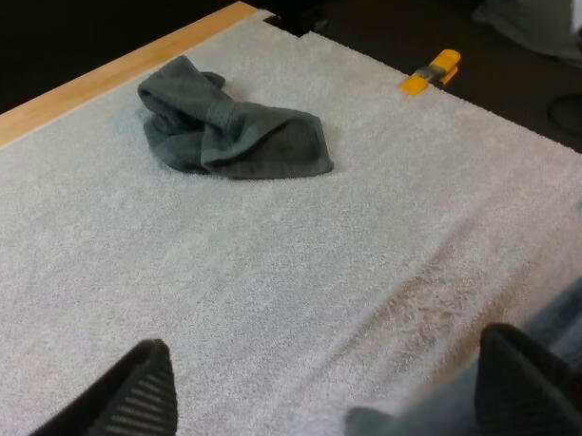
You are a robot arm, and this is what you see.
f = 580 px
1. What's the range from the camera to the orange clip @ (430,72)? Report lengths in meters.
0.683 m
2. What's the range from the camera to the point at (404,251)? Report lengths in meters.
0.493 m
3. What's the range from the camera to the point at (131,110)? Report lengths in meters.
0.588 m
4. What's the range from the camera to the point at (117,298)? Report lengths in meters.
0.441 m
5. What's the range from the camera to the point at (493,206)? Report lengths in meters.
0.537 m
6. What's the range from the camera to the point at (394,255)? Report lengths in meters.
0.488 m
